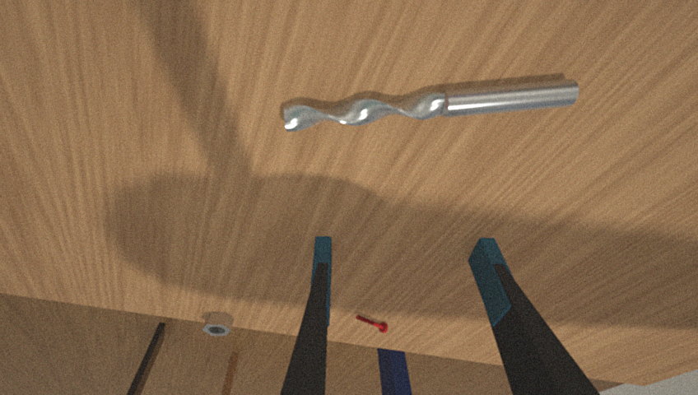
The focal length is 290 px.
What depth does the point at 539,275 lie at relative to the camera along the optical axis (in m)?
0.180

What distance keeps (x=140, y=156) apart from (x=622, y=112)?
0.606ft

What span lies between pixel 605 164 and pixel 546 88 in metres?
0.060

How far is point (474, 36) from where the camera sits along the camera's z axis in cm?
9.0

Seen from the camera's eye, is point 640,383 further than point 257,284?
Yes

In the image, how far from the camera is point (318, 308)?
115 mm

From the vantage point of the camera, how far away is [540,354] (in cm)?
10.3

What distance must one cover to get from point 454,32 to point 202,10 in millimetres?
74

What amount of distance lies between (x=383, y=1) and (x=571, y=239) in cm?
15.5

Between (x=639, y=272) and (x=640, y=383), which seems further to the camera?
(x=640, y=383)

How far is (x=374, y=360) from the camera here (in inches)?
99.29

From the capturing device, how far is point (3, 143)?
0.106m

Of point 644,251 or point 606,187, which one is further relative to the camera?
point 644,251

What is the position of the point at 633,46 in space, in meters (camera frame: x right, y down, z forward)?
(0.092, -0.049, 0.094)

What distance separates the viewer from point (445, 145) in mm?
115

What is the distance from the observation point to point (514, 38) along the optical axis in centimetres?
9.1

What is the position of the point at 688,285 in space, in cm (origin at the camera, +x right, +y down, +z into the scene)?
(22.9, 5.9, 19.6)
